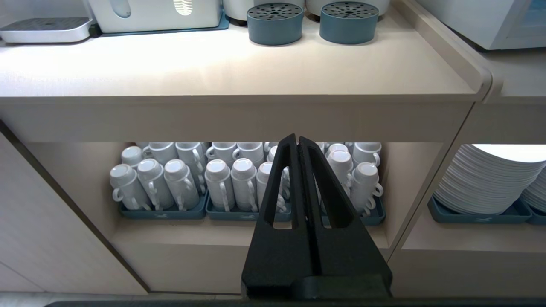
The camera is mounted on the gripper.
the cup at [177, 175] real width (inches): 3.1
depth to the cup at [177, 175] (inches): 31.2
